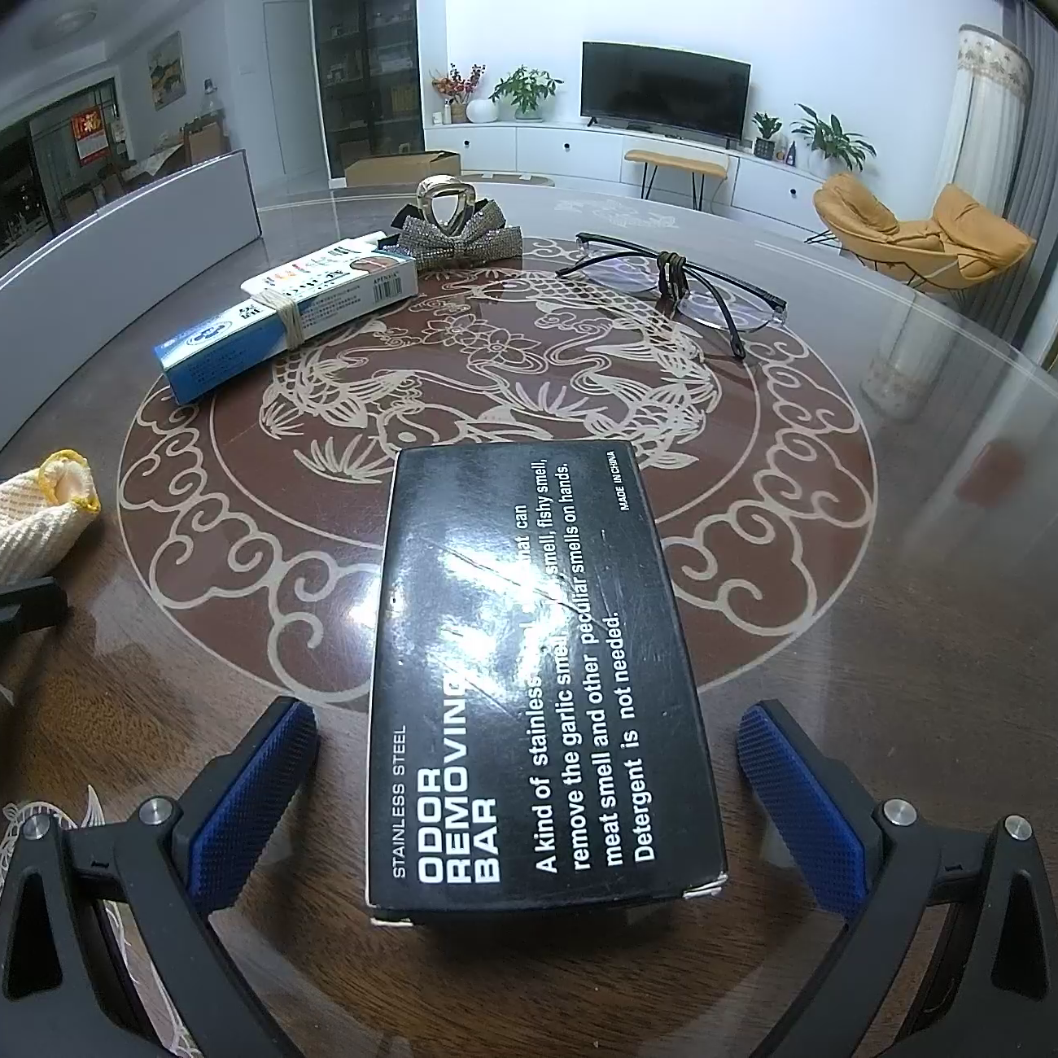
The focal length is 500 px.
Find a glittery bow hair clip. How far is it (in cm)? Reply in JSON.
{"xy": [456, 229], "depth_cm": 25.8}
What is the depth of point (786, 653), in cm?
12.6
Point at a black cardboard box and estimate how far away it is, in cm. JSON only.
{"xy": [541, 684], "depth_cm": 9.6}
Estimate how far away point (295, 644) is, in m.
0.126
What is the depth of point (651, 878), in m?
0.069
